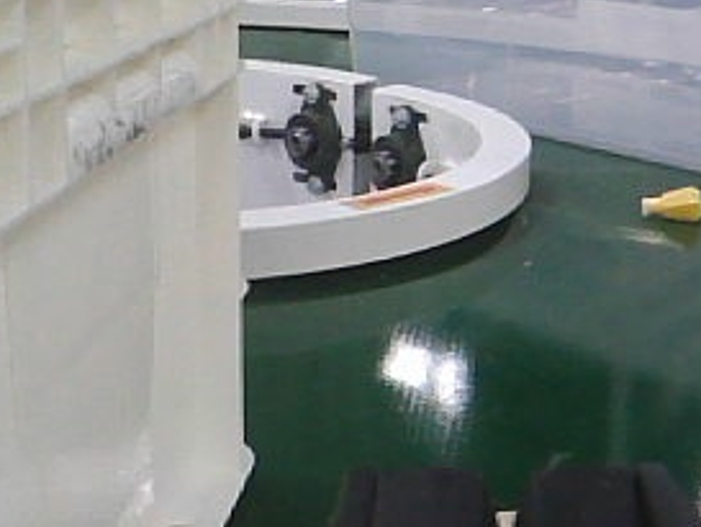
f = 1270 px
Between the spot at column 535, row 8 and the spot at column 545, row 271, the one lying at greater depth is the spot at column 535, row 8.
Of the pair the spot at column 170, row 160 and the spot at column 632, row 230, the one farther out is the spot at column 632, row 230.
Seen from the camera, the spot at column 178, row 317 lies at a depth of 0.48 meters.
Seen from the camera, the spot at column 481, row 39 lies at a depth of 1.28 meters.
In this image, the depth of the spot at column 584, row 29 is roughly 1.17 meters.
